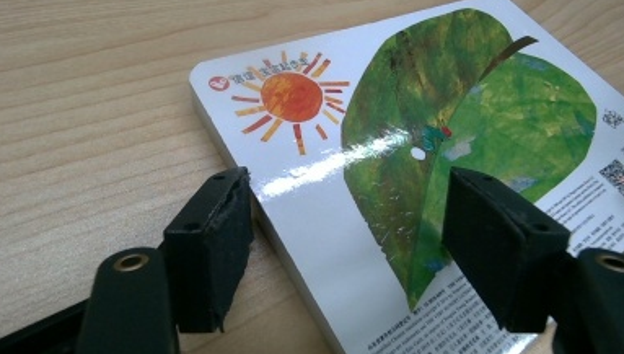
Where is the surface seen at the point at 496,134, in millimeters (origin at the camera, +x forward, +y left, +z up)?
(126, -66, 15)

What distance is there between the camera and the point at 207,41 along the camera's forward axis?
14.6 centimetres

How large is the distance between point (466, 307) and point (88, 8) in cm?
17.1

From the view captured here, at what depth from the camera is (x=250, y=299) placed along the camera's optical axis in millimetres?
99

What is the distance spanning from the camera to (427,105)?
0.416 feet

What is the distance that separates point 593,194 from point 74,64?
0.194 meters

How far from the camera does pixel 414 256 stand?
92 millimetres

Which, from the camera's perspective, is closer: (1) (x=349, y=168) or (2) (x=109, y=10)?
(1) (x=349, y=168)

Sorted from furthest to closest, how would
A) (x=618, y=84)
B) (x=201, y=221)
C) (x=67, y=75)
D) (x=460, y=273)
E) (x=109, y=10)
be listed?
(x=618, y=84), (x=109, y=10), (x=67, y=75), (x=460, y=273), (x=201, y=221)

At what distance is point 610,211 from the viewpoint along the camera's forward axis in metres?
0.122

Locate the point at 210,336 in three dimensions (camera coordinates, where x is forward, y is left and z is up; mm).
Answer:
(92, 26, -42)

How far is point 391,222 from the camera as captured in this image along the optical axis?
0.313 feet

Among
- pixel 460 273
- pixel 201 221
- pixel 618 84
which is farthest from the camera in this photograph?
pixel 618 84

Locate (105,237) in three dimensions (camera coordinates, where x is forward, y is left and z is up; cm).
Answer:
(9.9, 5.8, -1.7)

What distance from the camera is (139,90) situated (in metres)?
0.127

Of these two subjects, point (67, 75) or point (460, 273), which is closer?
point (460, 273)

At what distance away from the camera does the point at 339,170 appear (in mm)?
100

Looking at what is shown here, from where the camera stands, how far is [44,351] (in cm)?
6.2

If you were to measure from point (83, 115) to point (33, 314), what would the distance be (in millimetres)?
62

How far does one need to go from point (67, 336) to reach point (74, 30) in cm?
12.0

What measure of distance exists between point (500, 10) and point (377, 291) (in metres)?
0.169

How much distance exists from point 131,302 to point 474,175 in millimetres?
79

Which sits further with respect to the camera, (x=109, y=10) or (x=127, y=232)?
(x=109, y=10)
